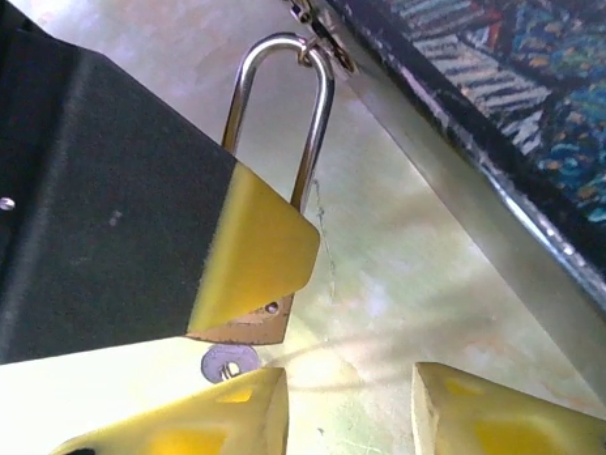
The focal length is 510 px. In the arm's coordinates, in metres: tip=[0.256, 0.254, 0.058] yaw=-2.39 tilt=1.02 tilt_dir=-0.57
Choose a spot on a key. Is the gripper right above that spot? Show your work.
Key: at (226, 362)
Spot straight below the gripper: (417, 418)
Offset right in the picture ≈ -0.059 m
Offset up in the picture ≈ 0.019 m
Picture right, in the arm's axes = (cos(yaw), sin(yaw)) = (cos(-2.39), sin(-2.39)) = (-0.731, -0.683)
Picture up, in the arm's axes = (-sin(yaw), cos(yaw)) = (0.683, -0.731)
Move = offset right · picture right + offset up · picture up = -0.059 · (-0.731, -0.683) + 0.019 · (0.683, -0.731) = (0.056, 0.026) m
New position = tip + move = (0.256, 0.254) + (0.056, 0.026) = (0.312, 0.280) m
Distance to move = √(0.056² + 0.026²) = 0.062 m
Lined up (within 0.02 m)? 0.062 ≥ 0.02, so no
